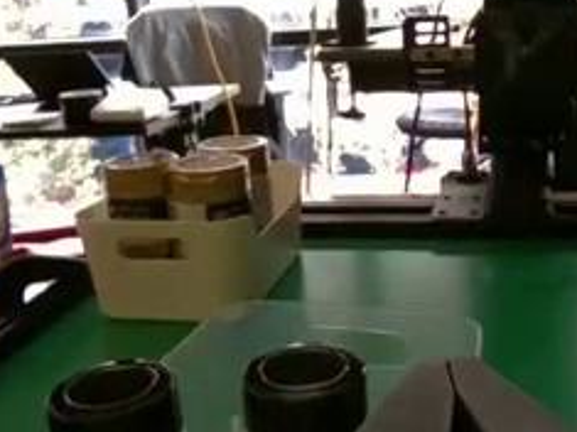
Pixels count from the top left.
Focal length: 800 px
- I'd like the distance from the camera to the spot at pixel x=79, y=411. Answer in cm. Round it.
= 27
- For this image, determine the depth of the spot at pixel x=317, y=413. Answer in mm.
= 263
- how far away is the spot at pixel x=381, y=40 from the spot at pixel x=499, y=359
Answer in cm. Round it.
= 78
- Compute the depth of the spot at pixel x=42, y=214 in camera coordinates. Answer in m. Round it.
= 3.62
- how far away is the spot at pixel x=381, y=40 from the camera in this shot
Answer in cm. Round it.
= 119
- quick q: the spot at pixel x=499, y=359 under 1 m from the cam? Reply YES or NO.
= YES
